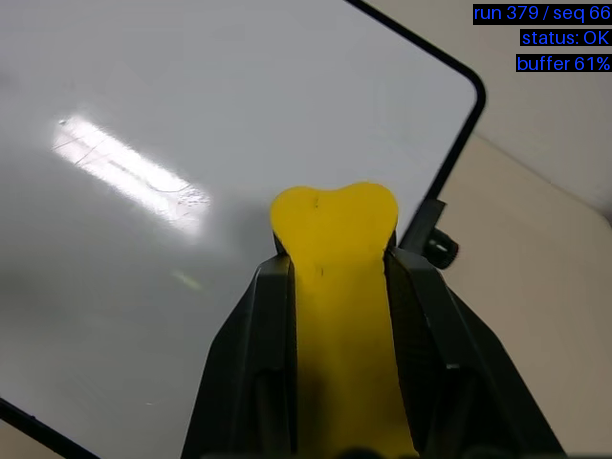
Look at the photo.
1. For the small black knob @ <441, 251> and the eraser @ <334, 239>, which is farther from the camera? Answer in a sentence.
Checking the small black knob @ <441, 251> against the eraser @ <334, 239>, the farther from the camera turns out to be the small black knob.
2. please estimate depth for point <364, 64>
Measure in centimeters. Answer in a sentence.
From the lens, point <364, 64> is about 16 cm away.
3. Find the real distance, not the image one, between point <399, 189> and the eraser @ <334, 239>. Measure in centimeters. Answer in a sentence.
The segment joining point <399, 189> and the eraser @ <334, 239> has a length of 7 cm.
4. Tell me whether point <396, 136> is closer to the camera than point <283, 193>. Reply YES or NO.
NO
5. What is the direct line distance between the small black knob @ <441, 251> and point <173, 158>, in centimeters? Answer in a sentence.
Going straight from the small black knob @ <441, 251> to point <173, 158> covers 11 cm.
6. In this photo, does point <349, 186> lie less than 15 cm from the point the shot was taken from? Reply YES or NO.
YES
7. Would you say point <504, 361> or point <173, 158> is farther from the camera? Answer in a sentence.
Of point <504, 361> and point <173, 158>, the one farther from the camera is point <173, 158>.
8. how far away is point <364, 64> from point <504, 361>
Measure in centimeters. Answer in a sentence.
A string stretched from point <504, 361> to point <364, 64> would measure 14 cm.
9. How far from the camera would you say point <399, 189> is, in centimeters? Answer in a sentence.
Measured from the camera, point <399, 189> is 16 cm away.
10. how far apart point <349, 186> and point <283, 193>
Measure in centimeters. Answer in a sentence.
Measured point to point, point <349, 186> and point <283, 193> are 2 cm apart.
